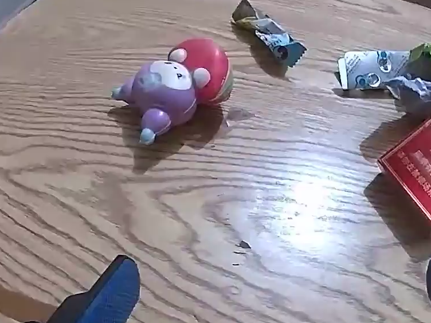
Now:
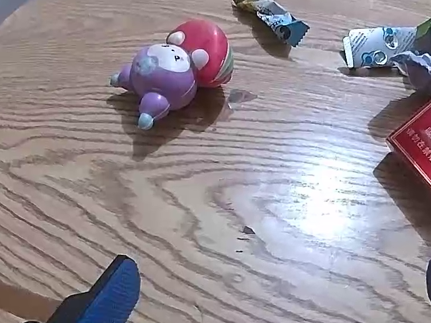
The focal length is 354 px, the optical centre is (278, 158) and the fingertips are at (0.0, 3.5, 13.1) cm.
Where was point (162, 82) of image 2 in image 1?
[164, 98]
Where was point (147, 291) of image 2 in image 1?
[146, 299]
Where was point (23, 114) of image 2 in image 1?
[24, 122]
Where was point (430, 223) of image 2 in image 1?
[417, 241]
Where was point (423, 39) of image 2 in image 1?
[416, 63]
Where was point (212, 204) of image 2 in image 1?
[211, 219]
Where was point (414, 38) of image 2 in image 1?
[407, 62]
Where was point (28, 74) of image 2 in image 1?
[29, 81]
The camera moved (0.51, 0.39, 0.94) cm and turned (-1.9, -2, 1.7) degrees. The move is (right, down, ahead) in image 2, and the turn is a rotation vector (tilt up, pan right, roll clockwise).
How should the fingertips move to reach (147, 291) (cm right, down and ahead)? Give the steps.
Same point in image 1: (146, 299)
Lens distortion: large, but it has little effect on this depth
Corrected for the turn = (146, 299) rotated by (1.9, 2, -1.7) degrees = (165, 288)
Disparity in x = 165 - 147 = 18 px
Pixels from centre = 165 - 278 = -113 px
Depth = (focal length × move right - pixels from centre × move ahead) / disparity = (354 × 0.51 - (-113) × 0.94) / 18 = (180.54 - (-106.22)) / 18 = 286.76 / 18 = 15.9 cm
Right of the camera ≈ -6.5 cm
Down from the camera ≈ 6.6 cm
From the fingertips = (right, down, depth) - fingertips = (-6.5, 6.6, 15.9) - (0.0, 3.5, 13.1) = (-6.5, 3.1, 2.8) cm
Would closing now pinch that exact spot? no
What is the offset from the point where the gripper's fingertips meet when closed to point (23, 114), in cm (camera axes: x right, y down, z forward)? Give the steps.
Same point in image 1: (24, 122)
Lens distortion: too large to triangulate
Depth by eye ≈ 21.2 cm
Right of the camera ≈ -19.0 cm
Down from the camera ≈ -3.3 cm
From the fingertips = (right, down, depth) - fingertips = (-19.0, -3.3, 21.2) - (0.0, 3.5, 13.1) = (-19.0, -6.8, 8.1) cm
Would closing now pinch that exact spot? no
